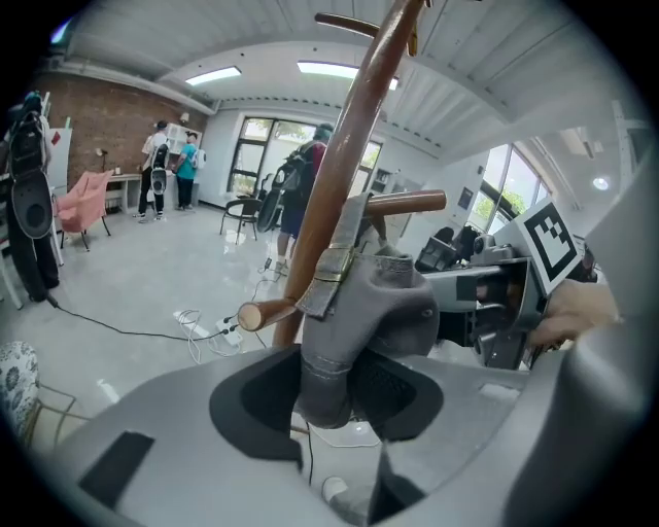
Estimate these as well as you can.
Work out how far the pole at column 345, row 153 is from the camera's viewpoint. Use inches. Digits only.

5

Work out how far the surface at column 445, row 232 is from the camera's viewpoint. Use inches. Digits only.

108

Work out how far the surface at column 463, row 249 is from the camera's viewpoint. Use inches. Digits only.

107

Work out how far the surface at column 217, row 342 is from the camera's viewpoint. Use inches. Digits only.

34

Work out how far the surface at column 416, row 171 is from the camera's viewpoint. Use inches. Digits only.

102

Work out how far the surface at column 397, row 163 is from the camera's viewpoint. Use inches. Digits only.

102

